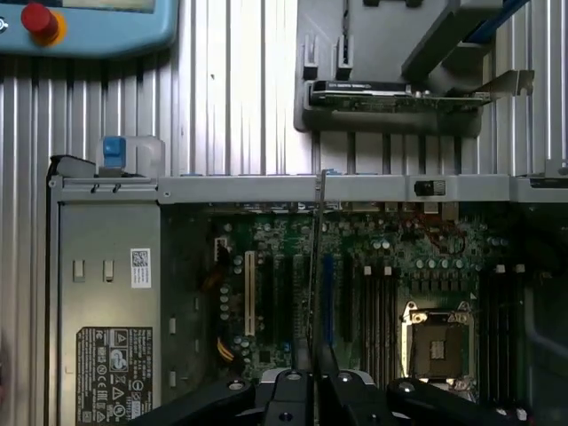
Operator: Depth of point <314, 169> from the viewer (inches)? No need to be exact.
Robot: roughly 15 in
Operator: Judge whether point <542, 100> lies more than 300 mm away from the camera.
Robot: yes
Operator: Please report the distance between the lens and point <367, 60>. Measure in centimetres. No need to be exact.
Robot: roughly 39 cm
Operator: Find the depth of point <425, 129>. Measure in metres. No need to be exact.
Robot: roughly 0.39 m
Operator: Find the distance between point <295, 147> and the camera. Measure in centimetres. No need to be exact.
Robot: roughly 39 cm
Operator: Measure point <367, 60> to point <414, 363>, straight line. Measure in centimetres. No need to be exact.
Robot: roughly 33 cm
